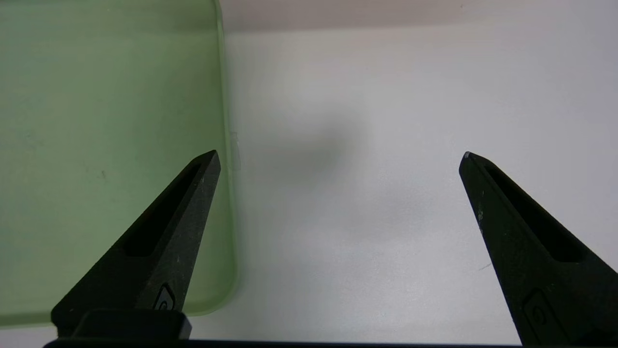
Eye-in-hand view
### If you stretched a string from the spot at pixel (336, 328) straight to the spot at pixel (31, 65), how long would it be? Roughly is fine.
33 centimeters

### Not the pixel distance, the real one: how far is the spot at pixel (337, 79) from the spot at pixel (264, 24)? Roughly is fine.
8 centimeters

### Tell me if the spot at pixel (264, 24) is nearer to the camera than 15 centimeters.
nope

